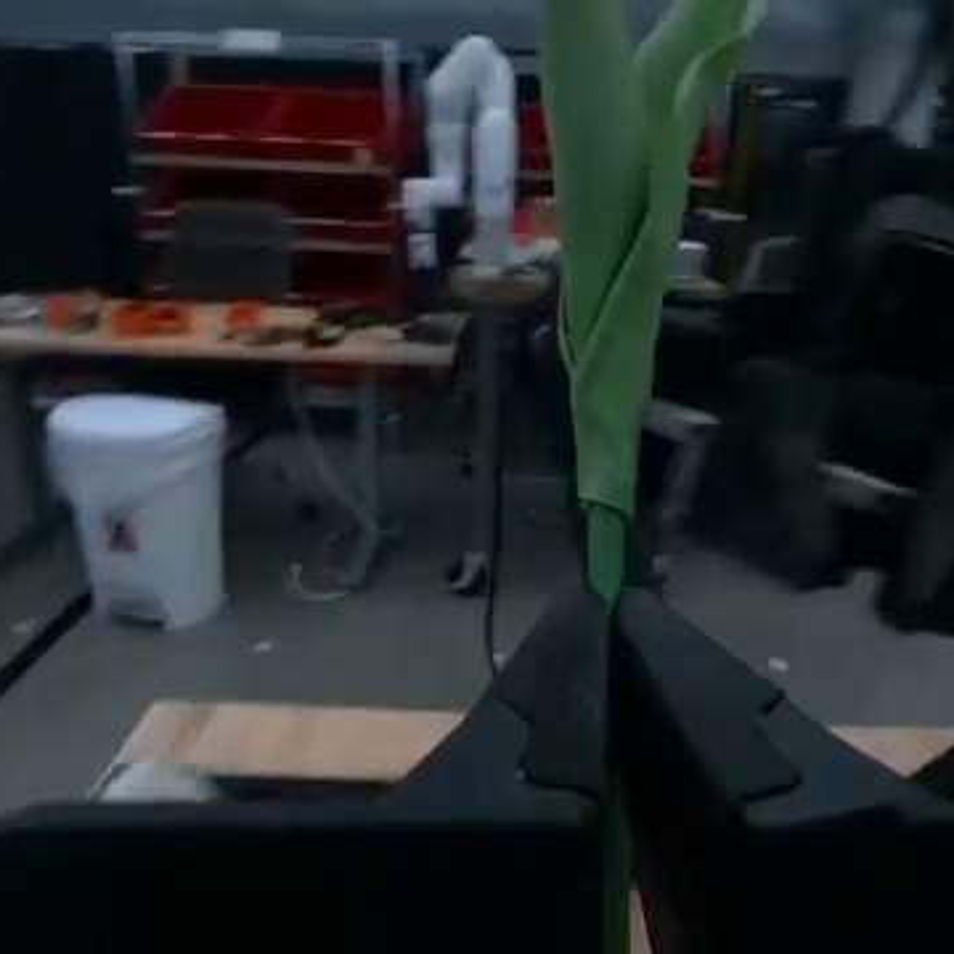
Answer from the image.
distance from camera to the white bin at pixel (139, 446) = 222.8 cm
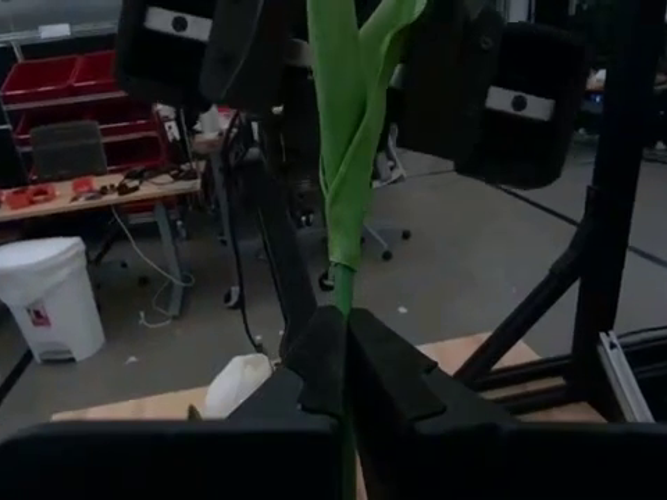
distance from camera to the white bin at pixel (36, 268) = 209.0 cm
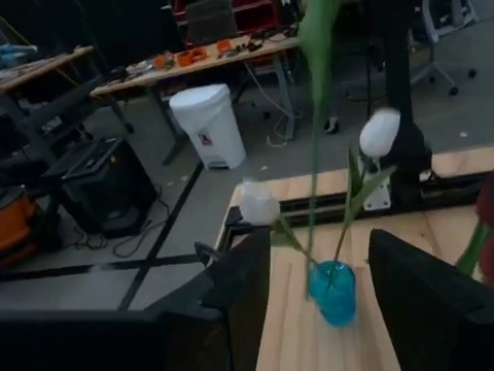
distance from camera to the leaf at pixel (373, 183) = 36.3 cm
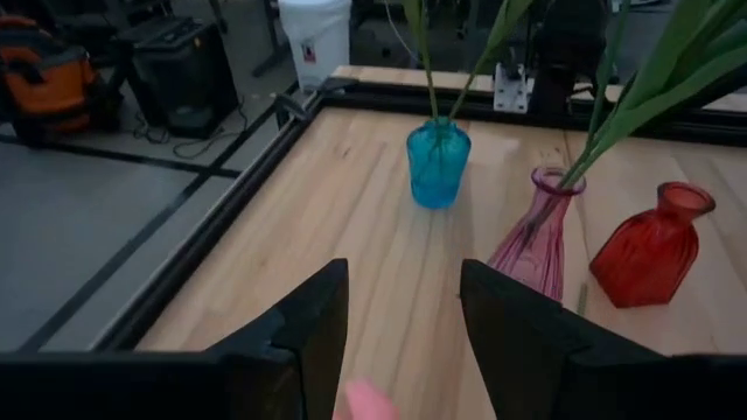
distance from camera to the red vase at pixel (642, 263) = 31.4 cm
